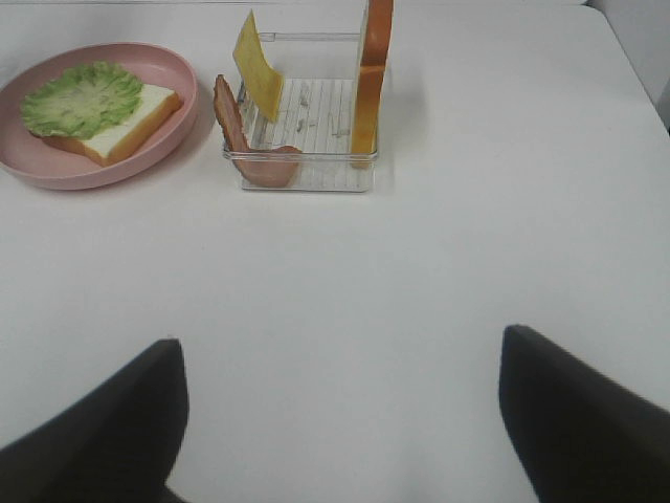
closer to gripper tips (the brown bacon strip at (264, 173), the bread slice at (115, 144))	the brown bacon strip
